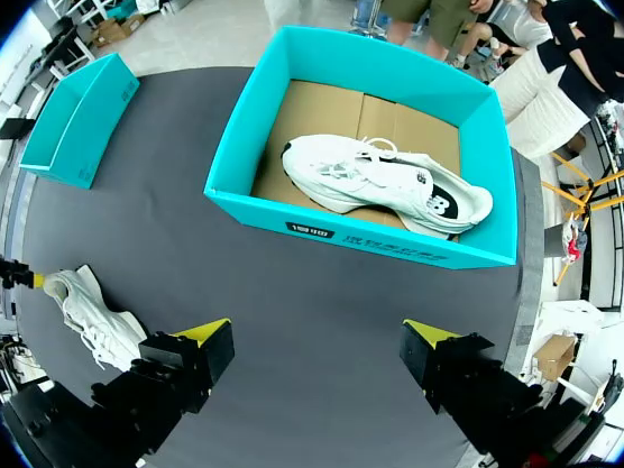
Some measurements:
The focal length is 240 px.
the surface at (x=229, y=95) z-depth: 38.6 cm.
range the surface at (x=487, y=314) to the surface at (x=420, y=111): 41.5 cm.
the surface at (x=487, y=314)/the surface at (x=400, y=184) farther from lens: The surface at (x=487, y=314).
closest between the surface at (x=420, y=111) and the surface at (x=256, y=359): The surface at (x=256, y=359).
